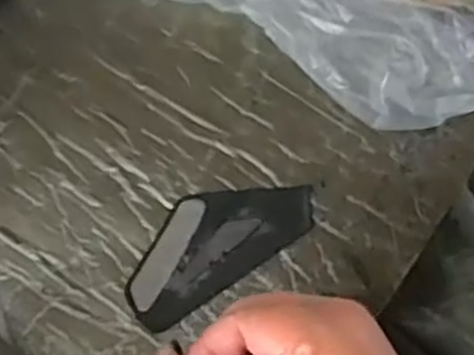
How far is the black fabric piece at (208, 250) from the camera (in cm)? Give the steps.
Edges: (131, 309), (311, 186)
Physical size ≈ 15.2 cm
Size in the image = √((311 − 131)² + (309 − 186)²) = 218 px
Focal length ≈ 740 px
Depth = focal length × physical size / size in the image = 740 × 15.2 / 218 = 51.6 cm
